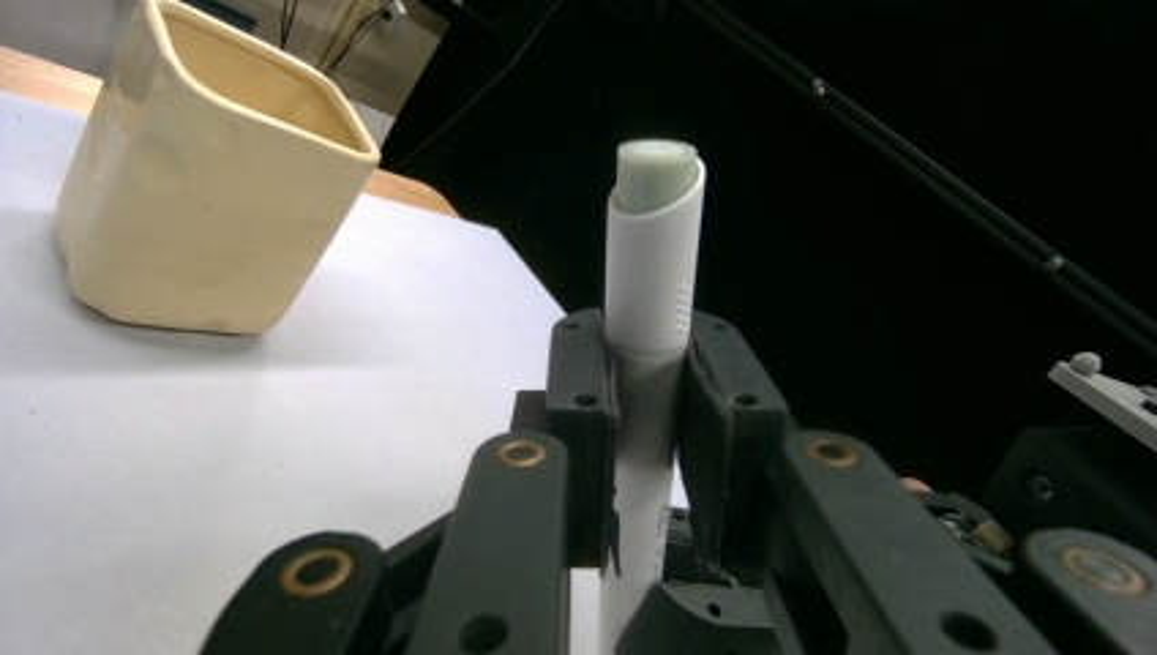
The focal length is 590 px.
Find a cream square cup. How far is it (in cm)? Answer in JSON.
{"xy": [227, 156], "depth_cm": 20.5}
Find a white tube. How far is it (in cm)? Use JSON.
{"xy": [656, 197], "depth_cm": 8.4}
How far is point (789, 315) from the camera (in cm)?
114.6
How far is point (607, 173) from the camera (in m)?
1.416
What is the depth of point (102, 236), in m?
0.212
